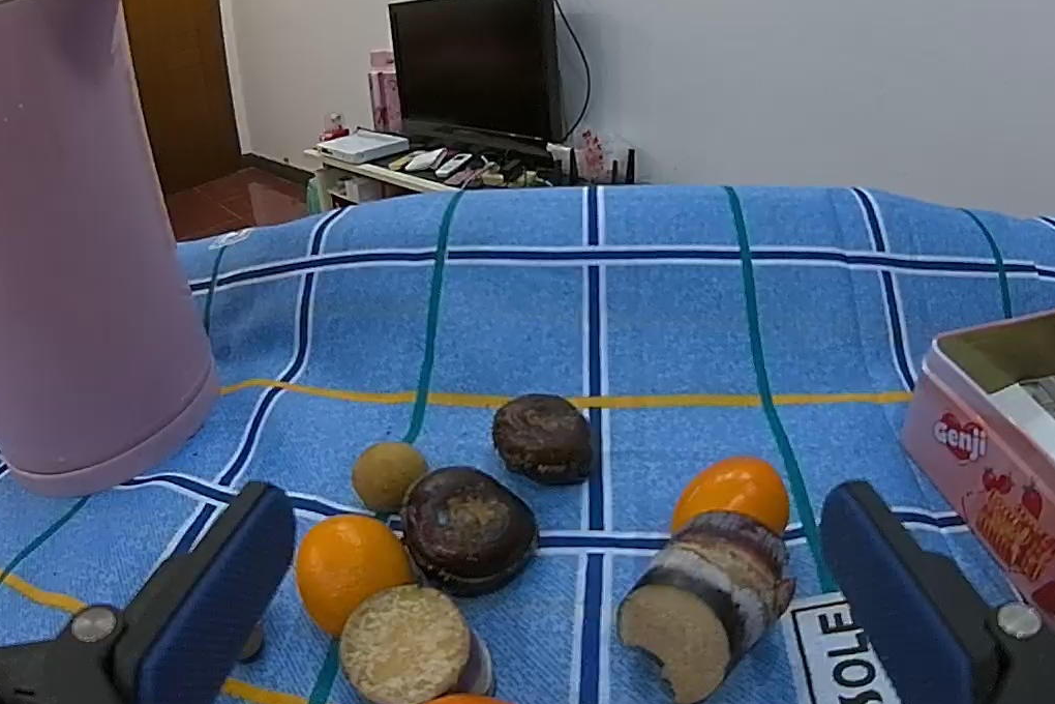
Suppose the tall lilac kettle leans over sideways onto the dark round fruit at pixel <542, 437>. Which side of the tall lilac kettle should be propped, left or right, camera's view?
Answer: Right.
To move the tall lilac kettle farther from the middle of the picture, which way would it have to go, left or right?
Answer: Left.
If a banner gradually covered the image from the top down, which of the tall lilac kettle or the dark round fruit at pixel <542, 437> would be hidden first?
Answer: The tall lilac kettle.
